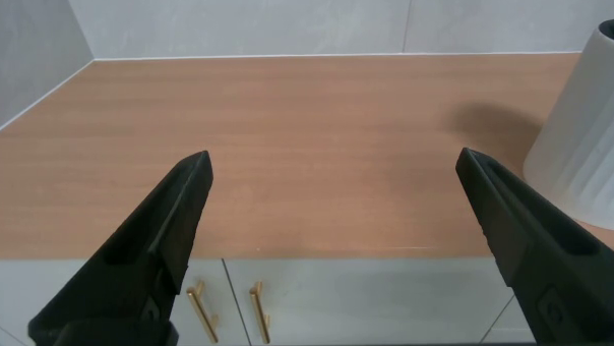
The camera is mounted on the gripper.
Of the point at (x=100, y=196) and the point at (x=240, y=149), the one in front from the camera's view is the point at (x=100, y=196).
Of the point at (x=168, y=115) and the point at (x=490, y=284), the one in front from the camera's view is the point at (x=490, y=284).
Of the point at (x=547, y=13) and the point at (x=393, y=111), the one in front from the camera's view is the point at (x=393, y=111).
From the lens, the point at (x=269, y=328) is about 533 mm away.
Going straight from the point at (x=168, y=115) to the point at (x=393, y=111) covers 426 mm.
